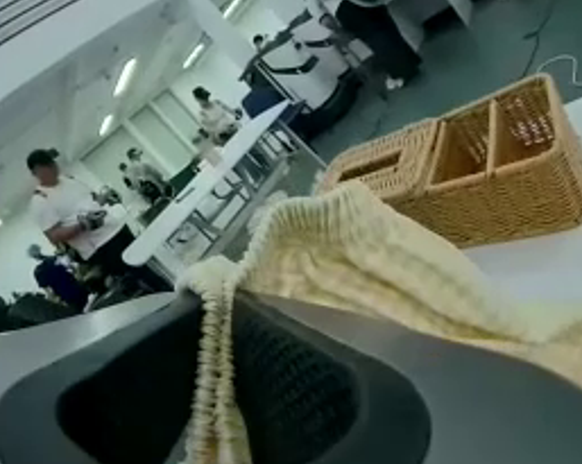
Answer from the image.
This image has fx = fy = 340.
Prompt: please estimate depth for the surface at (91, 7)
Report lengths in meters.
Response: Approx. 2.569 m.

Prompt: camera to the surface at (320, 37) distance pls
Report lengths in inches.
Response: Approx. 132.5 in.

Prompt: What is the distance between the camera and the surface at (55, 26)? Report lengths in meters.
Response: Approx. 2.366 m.

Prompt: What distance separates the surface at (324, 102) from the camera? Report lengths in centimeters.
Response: Approx. 326.9 cm.

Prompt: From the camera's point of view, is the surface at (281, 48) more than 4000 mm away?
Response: No.

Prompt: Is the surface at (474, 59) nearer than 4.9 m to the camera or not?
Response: Yes.

